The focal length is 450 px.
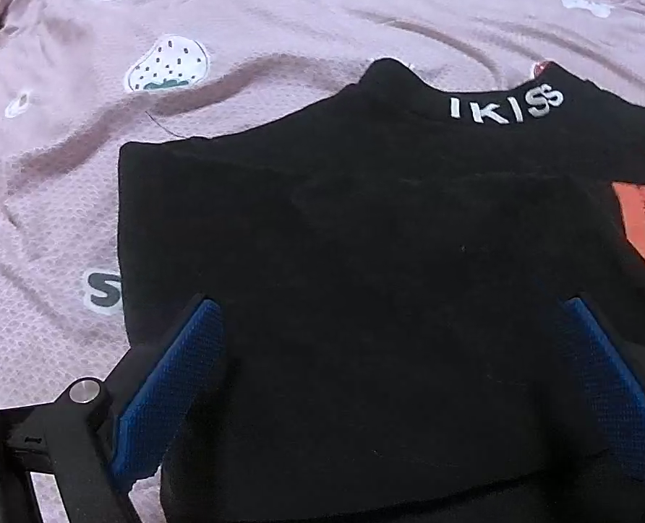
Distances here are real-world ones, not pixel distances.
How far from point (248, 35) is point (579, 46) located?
0.950 ft

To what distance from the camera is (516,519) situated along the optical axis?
121 mm

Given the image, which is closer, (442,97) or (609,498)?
(609,498)

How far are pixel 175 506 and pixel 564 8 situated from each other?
532mm

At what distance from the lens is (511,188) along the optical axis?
19.9 cm

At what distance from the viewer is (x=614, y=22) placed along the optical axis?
0.368 m

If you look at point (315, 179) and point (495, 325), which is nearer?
point (495, 325)

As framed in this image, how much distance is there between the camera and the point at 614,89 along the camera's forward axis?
0.285 m

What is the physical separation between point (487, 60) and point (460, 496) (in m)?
0.289

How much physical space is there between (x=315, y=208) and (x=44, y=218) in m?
0.140

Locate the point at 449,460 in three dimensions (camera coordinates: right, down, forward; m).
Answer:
(0.037, 0.064, 0.126)

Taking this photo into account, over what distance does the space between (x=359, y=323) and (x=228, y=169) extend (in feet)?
0.306

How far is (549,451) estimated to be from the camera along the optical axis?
12.7 centimetres

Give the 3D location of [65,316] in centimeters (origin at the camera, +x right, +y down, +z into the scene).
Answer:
(-11.3, 2.9, 17.2)

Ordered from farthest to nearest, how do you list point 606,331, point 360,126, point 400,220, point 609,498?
1. point 360,126
2. point 400,220
3. point 609,498
4. point 606,331

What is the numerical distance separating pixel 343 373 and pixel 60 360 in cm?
11.9

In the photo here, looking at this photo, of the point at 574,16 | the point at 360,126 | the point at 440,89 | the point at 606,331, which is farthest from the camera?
the point at 574,16

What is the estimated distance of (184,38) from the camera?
279 millimetres

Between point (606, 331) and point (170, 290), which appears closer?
point (606, 331)

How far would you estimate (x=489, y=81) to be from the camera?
276 mm

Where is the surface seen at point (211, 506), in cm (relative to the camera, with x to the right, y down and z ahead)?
(-3.6, 7.7, 12.1)

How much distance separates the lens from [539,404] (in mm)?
136

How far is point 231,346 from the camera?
0.146m
